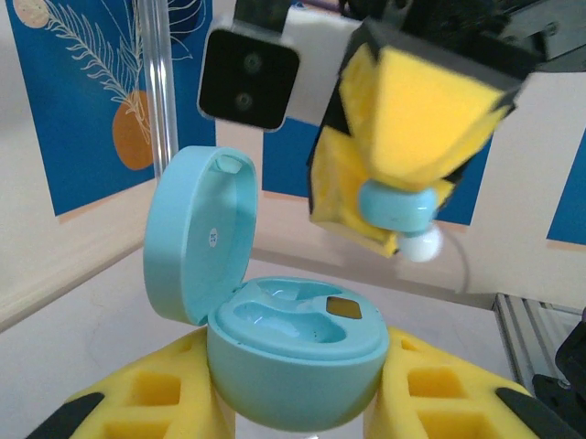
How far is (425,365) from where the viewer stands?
0.072 meters

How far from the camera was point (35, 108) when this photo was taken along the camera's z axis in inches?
21.18

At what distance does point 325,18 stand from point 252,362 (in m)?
0.152

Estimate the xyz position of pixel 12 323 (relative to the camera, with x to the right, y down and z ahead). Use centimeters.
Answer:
(-44.0, 16.5, 55.6)

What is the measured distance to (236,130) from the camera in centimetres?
75.3

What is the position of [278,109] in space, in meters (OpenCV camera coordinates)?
(-0.007, -0.051, 0.169)

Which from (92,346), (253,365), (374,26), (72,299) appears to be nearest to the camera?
(253,365)

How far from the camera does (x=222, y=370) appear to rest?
0.236ft

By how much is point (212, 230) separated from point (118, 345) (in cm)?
50.8

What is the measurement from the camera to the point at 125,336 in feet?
1.734

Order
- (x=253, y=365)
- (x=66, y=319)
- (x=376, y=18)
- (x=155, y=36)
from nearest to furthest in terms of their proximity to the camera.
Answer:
(x=253, y=365), (x=376, y=18), (x=66, y=319), (x=155, y=36)

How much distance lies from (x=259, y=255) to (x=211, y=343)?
747mm

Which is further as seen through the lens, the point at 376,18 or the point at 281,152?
the point at 281,152

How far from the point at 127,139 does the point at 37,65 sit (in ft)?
0.695

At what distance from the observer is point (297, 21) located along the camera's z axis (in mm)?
162

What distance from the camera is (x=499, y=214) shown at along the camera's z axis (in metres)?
0.632

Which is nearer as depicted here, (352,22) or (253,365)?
(253,365)

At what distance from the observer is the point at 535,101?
0.558 metres

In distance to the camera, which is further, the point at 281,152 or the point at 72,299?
the point at 281,152

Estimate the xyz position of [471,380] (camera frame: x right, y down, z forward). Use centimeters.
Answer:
(3.3, 3.0, 6.6)

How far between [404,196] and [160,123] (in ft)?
2.575

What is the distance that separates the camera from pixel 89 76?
0.614 m

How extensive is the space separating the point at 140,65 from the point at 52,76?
201 mm
